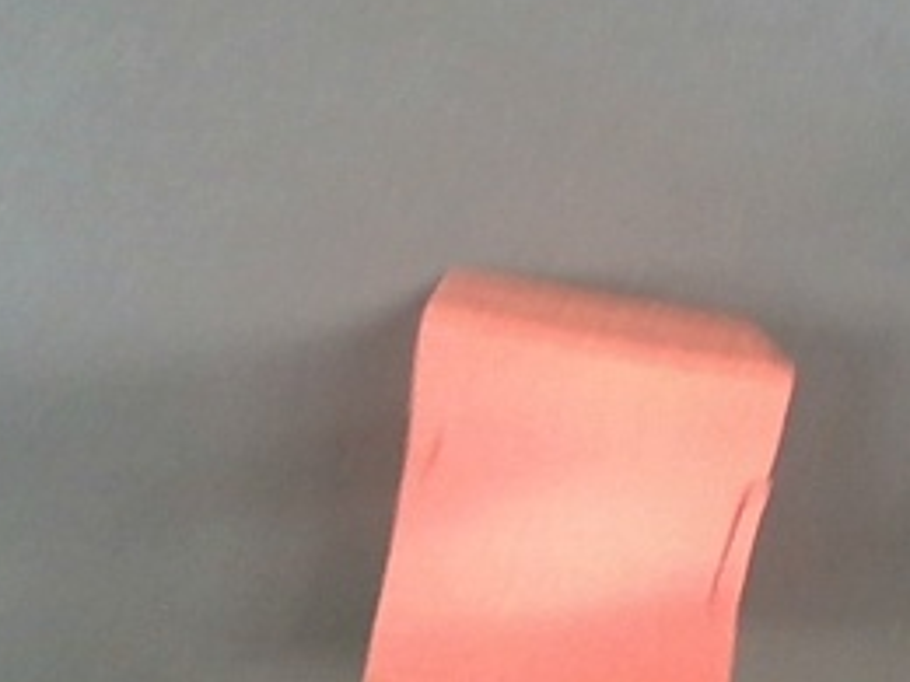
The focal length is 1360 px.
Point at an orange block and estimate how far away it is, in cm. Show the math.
Location: (596, 431)
Edge pixels: (404, 484), (749, 541)
Span in the image = sqrt((749 - 404)**2 + (541 - 484)**2) = 350 px
True span ~ 5.3 cm
Depth = focal length * true span / span in the image = 1360 * 5.3 / 350 = 20.6 cm
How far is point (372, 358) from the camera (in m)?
0.260
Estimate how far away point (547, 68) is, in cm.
24.9
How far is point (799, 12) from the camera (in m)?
0.247
